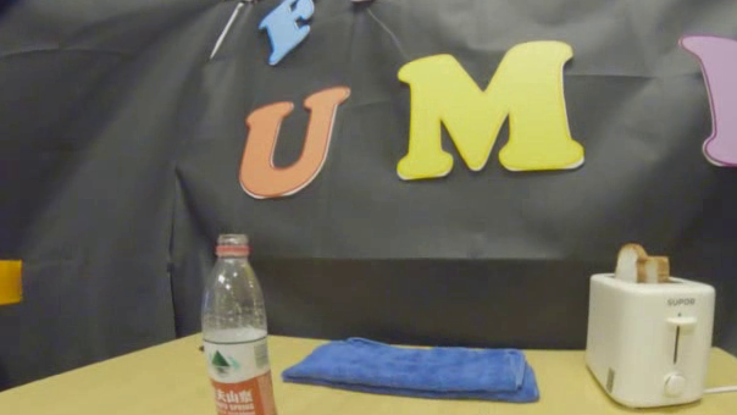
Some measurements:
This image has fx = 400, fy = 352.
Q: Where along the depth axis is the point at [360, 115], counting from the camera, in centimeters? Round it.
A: 84 cm
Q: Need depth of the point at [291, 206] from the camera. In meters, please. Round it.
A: 0.89 m
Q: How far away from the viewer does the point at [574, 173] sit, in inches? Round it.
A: 24 in
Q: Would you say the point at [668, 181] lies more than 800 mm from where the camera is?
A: no
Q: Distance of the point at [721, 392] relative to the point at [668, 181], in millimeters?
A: 387 mm
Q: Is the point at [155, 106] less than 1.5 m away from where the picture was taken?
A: yes
